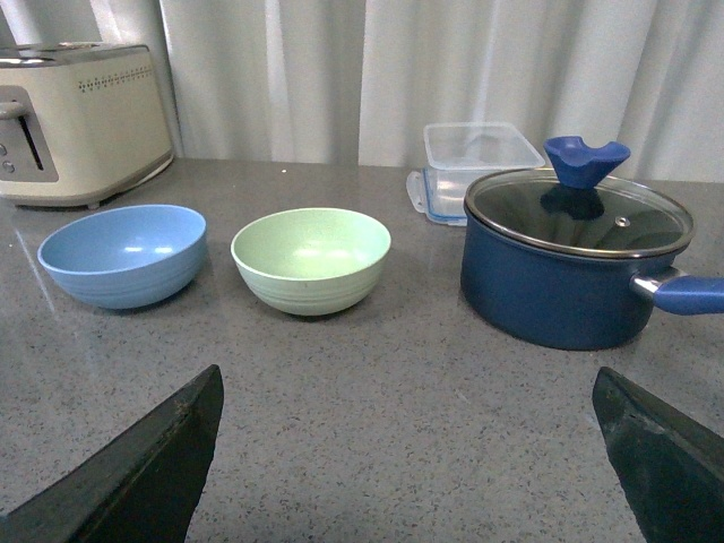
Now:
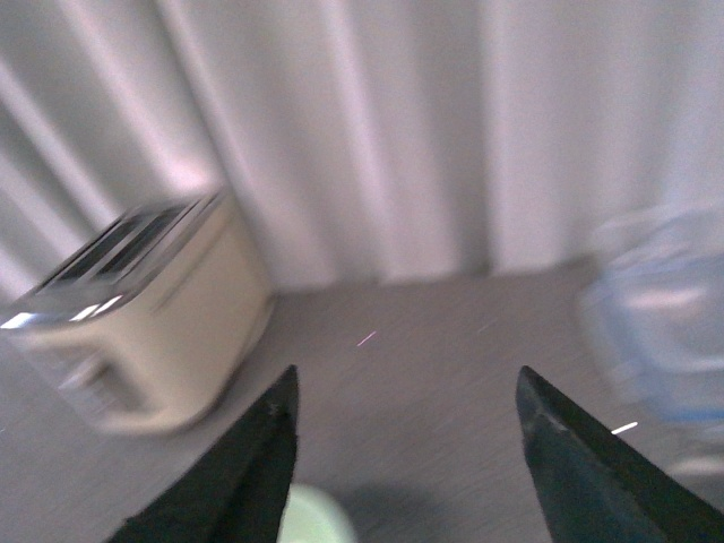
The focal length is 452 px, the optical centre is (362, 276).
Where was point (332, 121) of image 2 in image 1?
[249, 11]
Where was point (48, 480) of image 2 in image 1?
out of view
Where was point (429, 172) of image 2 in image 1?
[315, 69]
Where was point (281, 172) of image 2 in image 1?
[202, 44]
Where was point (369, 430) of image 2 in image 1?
[230, 217]
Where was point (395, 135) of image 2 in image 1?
[294, 32]
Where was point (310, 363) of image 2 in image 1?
[193, 189]
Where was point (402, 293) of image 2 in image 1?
[280, 167]
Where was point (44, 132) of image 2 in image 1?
out of view
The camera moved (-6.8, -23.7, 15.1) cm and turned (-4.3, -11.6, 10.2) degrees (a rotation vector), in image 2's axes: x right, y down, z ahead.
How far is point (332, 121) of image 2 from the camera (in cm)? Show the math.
Match in image 1: (249, 11)
Lens distortion: small
With the camera's turn undone = (249, 11) rotated by (4.3, 11.6, -10.2) degrees = (292, -8)
Disparity in y = -8 - 121 = -129 px
Pixels from centre = -8 - 276 = -284 px
Depth = (focal length * move down - pixels from centre * move ahead) / disparity = (452 * (-23.7) - (-284) * 15.1) / (-129) = (-10712.4 - (-4288.4)) / (-129) = -6424 / (-129) = 49.8 cm
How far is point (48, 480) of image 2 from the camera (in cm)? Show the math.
Match in image 1: out of view, so can't triangulate
Depth: about 47.2 cm
